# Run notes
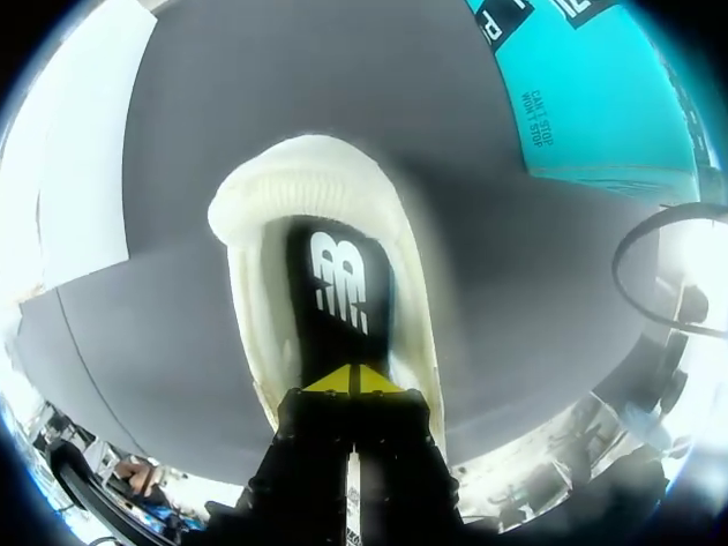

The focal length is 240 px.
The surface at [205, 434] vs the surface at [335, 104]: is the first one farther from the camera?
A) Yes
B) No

A) Yes

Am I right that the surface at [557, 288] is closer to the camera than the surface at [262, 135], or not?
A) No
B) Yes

A) No

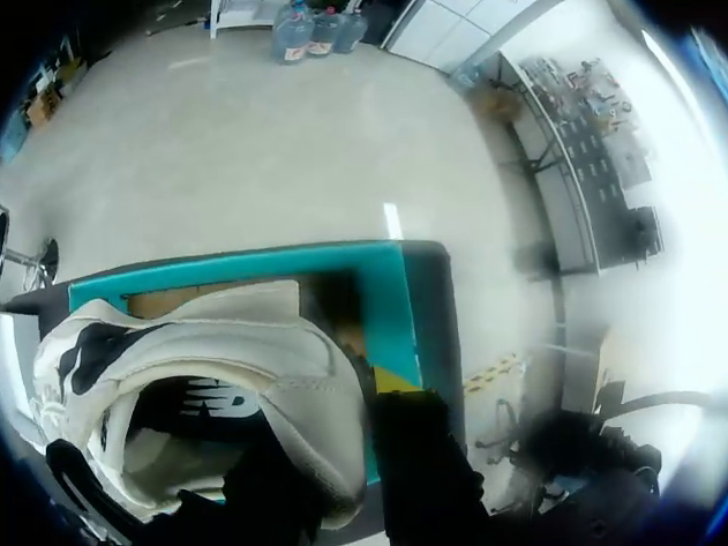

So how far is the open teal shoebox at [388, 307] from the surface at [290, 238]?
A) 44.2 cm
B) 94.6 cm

B) 94.6 cm

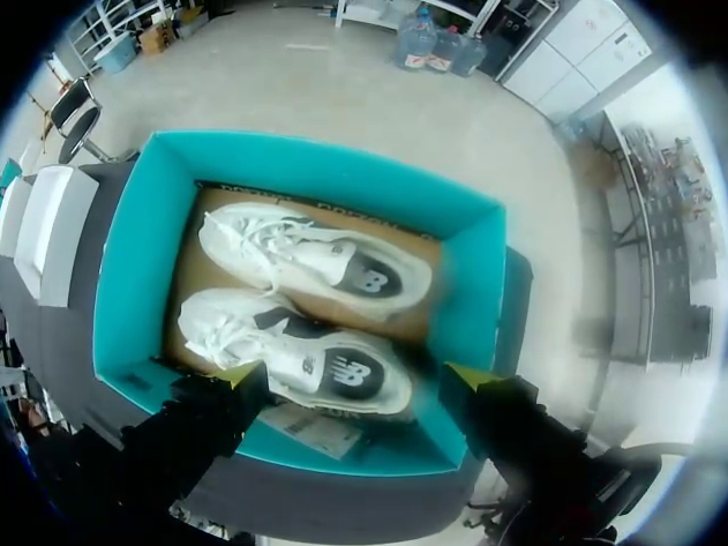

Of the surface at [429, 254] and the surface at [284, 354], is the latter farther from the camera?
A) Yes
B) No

B) No

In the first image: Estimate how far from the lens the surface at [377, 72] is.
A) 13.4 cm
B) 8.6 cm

A) 13.4 cm

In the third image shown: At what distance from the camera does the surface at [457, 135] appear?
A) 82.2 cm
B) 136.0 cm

B) 136.0 cm

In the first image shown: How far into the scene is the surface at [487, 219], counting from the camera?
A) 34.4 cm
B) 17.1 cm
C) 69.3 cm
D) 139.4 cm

B) 17.1 cm

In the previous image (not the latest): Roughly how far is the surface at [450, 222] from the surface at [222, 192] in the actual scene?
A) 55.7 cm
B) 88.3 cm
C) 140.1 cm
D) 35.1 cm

C) 140.1 cm

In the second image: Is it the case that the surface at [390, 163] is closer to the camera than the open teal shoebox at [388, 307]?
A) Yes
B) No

B) No

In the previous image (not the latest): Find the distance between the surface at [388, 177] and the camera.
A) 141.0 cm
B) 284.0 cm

A) 141.0 cm

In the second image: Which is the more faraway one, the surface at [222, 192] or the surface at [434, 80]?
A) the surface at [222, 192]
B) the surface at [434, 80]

B) the surface at [434, 80]

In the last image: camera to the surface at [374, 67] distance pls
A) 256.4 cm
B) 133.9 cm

B) 133.9 cm

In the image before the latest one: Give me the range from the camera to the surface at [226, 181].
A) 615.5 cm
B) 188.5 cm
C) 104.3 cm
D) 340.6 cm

C) 104.3 cm

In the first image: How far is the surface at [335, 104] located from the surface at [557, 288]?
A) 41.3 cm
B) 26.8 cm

B) 26.8 cm

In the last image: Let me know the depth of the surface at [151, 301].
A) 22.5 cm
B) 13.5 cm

A) 22.5 cm

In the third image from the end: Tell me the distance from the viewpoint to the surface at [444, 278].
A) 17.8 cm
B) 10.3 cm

A) 17.8 cm

